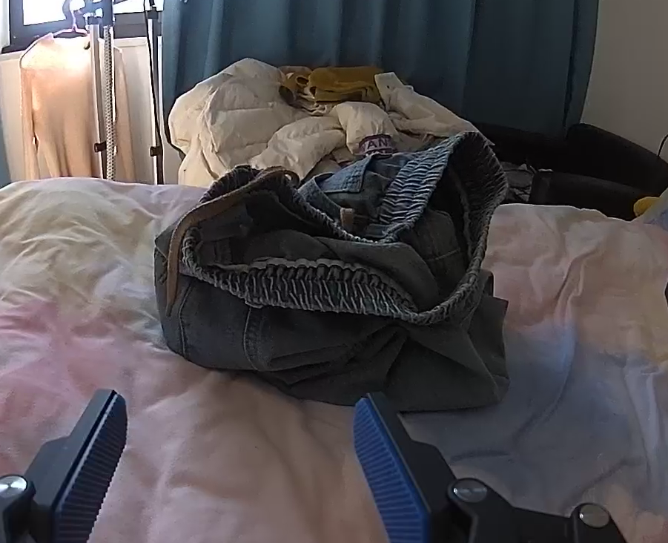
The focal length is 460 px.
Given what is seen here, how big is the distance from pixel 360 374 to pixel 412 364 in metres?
0.042

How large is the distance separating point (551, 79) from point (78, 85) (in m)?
1.795

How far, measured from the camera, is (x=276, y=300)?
0.295 m

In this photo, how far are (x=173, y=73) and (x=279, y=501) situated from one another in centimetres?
140.5

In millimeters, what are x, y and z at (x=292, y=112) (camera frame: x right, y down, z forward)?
(-105, -449, 1231)

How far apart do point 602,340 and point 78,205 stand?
650 millimetres

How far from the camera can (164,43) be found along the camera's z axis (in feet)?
4.107

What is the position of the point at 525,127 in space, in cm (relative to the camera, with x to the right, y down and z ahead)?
(83.7, -59.9, 175.1)

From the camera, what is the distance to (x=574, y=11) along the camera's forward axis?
1.527 m

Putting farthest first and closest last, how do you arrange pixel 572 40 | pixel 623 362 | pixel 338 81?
pixel 572 40, pixel 338 81, pixel 623 362

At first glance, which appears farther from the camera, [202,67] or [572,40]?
[572,40]

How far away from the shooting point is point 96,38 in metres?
1.041

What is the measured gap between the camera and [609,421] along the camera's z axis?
351 mm

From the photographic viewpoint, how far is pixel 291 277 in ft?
1.057

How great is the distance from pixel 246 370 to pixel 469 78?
1.580m

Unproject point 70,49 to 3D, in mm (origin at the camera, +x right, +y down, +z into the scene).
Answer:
(-714, -650, 1021)

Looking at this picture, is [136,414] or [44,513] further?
[136,414]

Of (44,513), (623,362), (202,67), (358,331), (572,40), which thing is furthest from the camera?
(572,40)

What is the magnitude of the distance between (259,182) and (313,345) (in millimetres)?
122

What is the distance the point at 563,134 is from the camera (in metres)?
1.804

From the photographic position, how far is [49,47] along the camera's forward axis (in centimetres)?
95.3

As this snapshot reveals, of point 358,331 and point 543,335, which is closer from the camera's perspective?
point 358,331

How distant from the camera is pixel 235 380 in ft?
1.108
